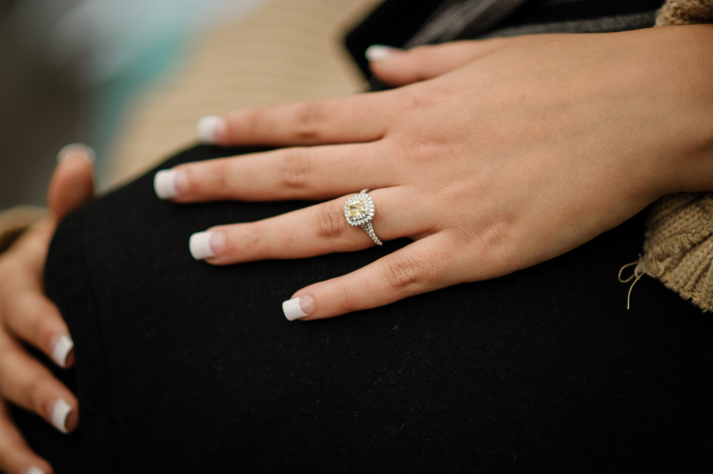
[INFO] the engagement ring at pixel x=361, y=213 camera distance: 17.2 cm
